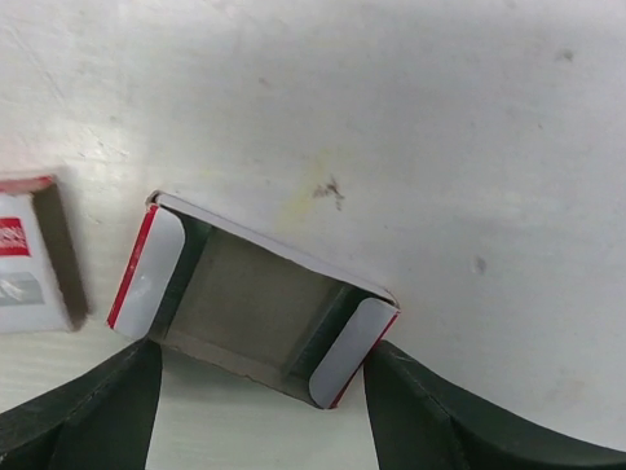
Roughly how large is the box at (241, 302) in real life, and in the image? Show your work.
Physical size ≈ 6.7 cm
Opposite edges: (131, 258), (366, 352)
Size in pixels = sqrt((366 - 131)^2 + (352 - 258)^2) = 253 px
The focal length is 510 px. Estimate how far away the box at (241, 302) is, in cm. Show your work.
Distance = focal length * physical size / size in pixels = 510 * 6.7 / 253 = 13.5 cm
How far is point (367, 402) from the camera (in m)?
0.142
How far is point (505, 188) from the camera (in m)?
0.127
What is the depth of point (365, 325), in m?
0.137
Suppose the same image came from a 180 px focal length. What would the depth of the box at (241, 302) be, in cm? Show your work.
Distance = focal length * physical size / size in pixels = 180 * 6.7 / 253 = 4.8 cm
